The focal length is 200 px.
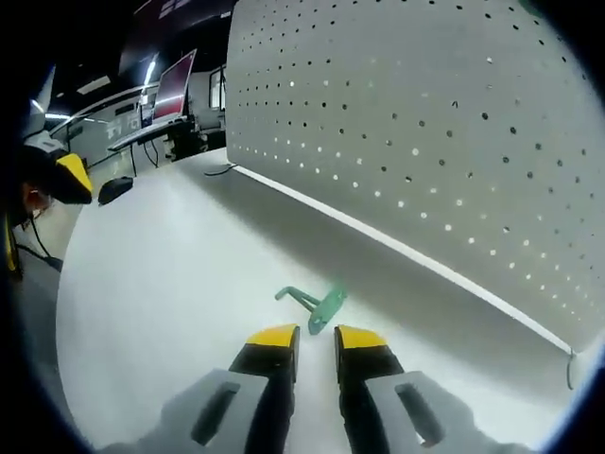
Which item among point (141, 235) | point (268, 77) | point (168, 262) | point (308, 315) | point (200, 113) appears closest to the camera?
point (308, 315)

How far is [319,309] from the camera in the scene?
0.13 meters

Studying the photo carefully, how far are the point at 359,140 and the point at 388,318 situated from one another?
15.8 centimetres

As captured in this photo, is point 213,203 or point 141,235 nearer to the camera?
point 141,235

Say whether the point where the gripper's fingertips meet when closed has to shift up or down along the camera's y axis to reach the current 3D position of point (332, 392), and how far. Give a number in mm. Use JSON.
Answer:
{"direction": "down", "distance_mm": 37}

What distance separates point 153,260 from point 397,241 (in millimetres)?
255

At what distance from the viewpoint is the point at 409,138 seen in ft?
0.47

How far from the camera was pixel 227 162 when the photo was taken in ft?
1.29

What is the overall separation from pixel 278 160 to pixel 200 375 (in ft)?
0.85

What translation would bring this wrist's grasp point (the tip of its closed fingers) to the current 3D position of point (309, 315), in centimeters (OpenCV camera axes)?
(-1.4, 0.3, 0.4)

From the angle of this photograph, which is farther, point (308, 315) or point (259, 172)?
point (259, 172)

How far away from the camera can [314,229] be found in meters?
0.22

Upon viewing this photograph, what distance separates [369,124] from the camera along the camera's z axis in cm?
16.0

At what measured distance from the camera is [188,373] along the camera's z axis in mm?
83

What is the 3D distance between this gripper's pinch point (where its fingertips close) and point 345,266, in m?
0.06

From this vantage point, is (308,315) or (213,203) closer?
(308,315)

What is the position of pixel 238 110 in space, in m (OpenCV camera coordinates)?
(-0.128, -0.208, 0.279)

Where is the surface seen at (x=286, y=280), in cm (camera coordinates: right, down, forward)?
(-2.1, 3.9, 15.7)

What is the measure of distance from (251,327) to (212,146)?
2856 millimetres

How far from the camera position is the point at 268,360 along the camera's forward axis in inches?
2.78

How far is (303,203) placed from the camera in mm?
259

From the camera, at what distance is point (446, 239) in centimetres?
15.4

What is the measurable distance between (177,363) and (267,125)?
11.30 inches

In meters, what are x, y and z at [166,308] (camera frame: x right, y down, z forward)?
(-0.115, 0.060, 0.117)

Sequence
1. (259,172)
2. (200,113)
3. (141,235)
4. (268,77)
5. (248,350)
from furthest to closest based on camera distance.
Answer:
(200,113)
(259,172)
(268,77)
(141,235)
(248,350)

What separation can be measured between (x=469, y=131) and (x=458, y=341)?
163 mm

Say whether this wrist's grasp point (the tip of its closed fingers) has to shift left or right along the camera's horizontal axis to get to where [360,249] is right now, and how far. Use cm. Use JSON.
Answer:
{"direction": "right", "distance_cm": 3.5}
